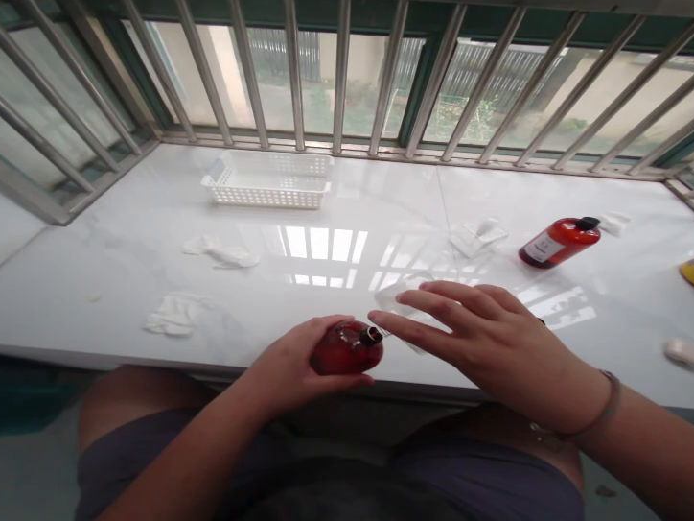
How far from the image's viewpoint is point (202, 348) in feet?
1.49

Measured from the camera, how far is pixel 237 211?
654mm

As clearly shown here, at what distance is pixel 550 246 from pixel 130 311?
2.357ft

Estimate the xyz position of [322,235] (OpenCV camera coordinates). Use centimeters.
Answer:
(-10.4, -14.0, 122.8)

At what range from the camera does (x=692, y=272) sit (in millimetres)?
581

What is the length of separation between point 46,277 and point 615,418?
2.595 ft

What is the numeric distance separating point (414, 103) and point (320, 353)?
74.9 centimetres

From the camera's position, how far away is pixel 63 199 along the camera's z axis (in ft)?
1.97

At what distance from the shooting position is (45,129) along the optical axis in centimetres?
119.8

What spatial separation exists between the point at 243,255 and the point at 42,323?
359 mm

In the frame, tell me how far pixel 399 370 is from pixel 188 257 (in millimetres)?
446

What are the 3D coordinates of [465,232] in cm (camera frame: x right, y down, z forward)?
(25.1, -8.1, 62.9)

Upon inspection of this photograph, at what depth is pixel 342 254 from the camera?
1371 mm

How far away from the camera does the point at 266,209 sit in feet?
2.12

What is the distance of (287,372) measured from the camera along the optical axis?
1.103 feet

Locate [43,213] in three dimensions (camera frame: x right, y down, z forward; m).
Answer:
(-0.585, -0.119, 0.548)

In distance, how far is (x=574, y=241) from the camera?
0.49m

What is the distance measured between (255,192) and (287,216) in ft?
0.36
